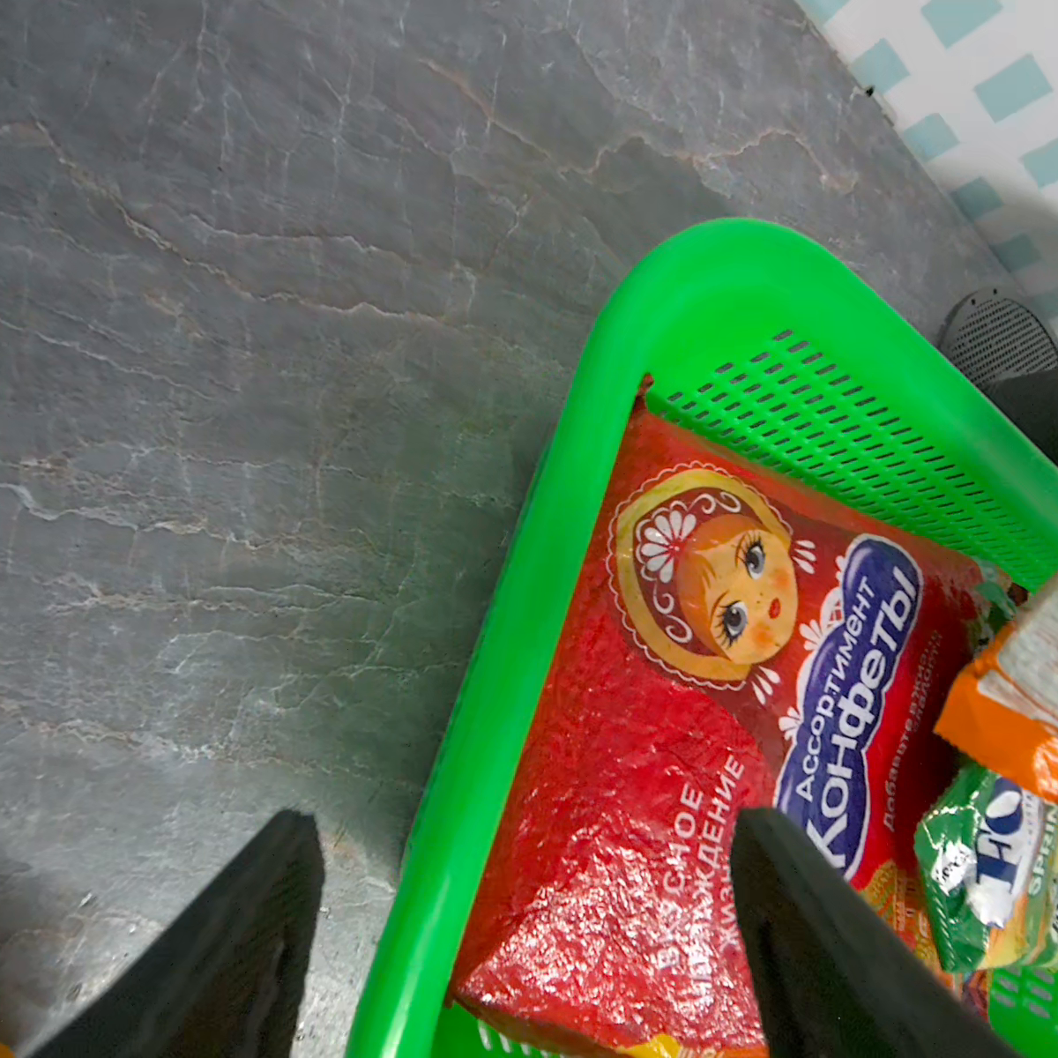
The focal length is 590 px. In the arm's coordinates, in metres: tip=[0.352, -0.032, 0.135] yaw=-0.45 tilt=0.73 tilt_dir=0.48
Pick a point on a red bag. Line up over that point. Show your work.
Red bag: pixel (770, 633)
Going straight down, the gripper lands at: (439, 782)
Gap right in the picture ~ 0.128 m
Gap up in the picture ~ 0.022 m
Picture right, in the arm's axes = (cos(yaw), sin(yaw)) = (cos(-0.45), sin(-0.45)) = (0.900, -0.435)
Picture up, in the arm's axes = (-sin(yaw), cos(yaw)) = (0.435, 0.900)
Move = gap right * picture right + gap up * picture up = 0.128 * (0.900, -0.435) + 0.022 * (0.435, 0.900) = (0.125, -0.036) m
New position = tip + move = (0.352, -0.032) + (0.125, -0.036) = (0.477, -0.068) m
Length of the move = sqrt(0.125**2 + (-0.036)**2) = 0.130 m
Lined up already (within 0.02 m)? 0.130 >= 0.02, so no
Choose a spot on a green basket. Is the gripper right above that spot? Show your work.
Green basket: pixel (787, 365)
Going straight down, the gripper lands at: (439, 782)
Gap right in the picture ~ 0.130 m
Gap up in the picture ~ 0.108 m
Picture right, in the arm's axes = (cos(yaw), sin(yaw)) = (cos(-0.45), sin(-0.45)) = (0.900, -0.435)
Picture up, in the arm's axes = (-sin(yaw), cos(yaw)) = (0.435, 0.900)
Move = gap right * picture right + gap up * picture up = 0.130 * (0.900, -0.435) + 0.108 * (0.435, 0.900) = (0.164, 0.041) m
New position = tip + move = (0.352, -0.032) + (0.164, 0.041) = (0.516, 0.009) m
Length of the move = sqrt(0.164**2 + 0.041**2) = 0.169 m
Lined up (within 0.02 m)? 0.169 >= 0.02, so no
